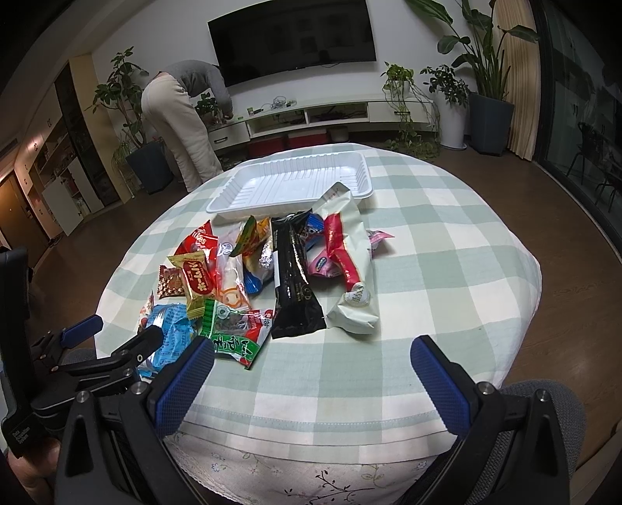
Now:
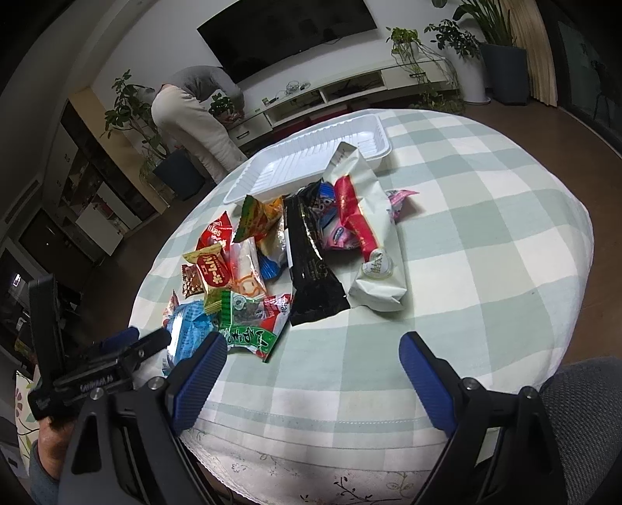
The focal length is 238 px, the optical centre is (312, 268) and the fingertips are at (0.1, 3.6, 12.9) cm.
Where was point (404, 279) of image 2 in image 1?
[376, 309]
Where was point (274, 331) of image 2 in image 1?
[257, 342]
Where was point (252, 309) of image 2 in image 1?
[235, 319]
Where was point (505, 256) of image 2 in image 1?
[460, 298]
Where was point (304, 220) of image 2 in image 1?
[294, 247]
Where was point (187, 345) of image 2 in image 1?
[167, 346]
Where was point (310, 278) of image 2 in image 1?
[295, 298]
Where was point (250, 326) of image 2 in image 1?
[234, 335]
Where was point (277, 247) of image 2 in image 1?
[261, 265]
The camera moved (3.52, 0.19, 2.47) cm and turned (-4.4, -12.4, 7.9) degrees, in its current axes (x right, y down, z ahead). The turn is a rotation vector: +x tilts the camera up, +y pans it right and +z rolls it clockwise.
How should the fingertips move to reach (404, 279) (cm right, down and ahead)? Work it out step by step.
Match in image 1: (376, 309)
Lens distortion: small
With the camera's turn undone = (376, 309) rotated by (4.4, 12.4, -7.9) degrees = (439, 280)
Shift in x = 439 - 404 = 35 px
Pixels from centre = 439 - 312 = 127 px
Depth = (focal length × move right - pixels from centre × move ahead) / shift = (238 × 3.52 - 127 × 2.47) / 35 = (837.76 - 313.69) / 35 = 524.07 / 35 = 15.0 cm
Right of the camera ≈ 6.1 cm
Down from the camera ≈ 0.8 cm
Offset = (right, down, depth) - fingertips = (6.1, 0.8, 15.0) - (0.1, 3.6, 12.9) = (6.0, -2.8, 2.1) cm
Is that point where the fingertips would close? no
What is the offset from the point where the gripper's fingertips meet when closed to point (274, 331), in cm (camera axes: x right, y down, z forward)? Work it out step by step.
Match in image 1: (257, 342)
Lens distortion: small
With the camera's turn undone = (257, 342) rotated by (4.4, 12.4, -7.9) degrees = (319, 324)
Shift in x = 319 - 274 = 45 px
Pixels from centre = 319 - 312 = 7 px
Depth = (focal length × move right - pixels from centre × move ahead) / shift = (238 × 3.52 - 7 × 2.47) / 45 = (837.76 - 17.29) / 45 = 820.47 / 45 = 18.2 cm
Right of the camera ≈ -3.0 cm
Down from the camera ≈ 5.0 cm
Offset = (right, down, depth) - fingertips = (-3.0, 5.0, 18.2) - (0.1, 3.6, 12.9) = (-3.1, 1.4, 5.3) cm
Is that point where the fingertips would close? no
